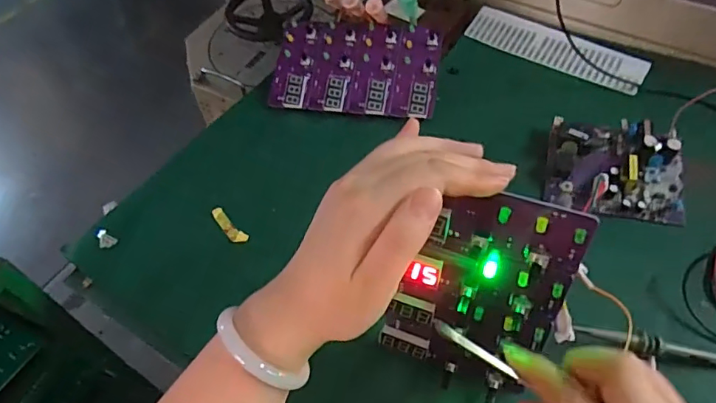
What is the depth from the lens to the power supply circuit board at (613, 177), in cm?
50.1
